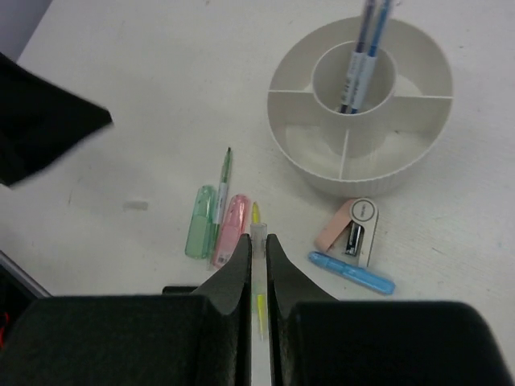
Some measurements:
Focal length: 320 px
Q1. Quick question, how long is the green highlighter?
A1. approximately 86 millimetres

Q2. Before the grasp: does the green highlighter fit within a 46 millimetres grip aperture? Reply YES or NO.
A2. YES

Q3. What's the distance to the pink marker from the camera position?
A3. approximately 351 millimetres

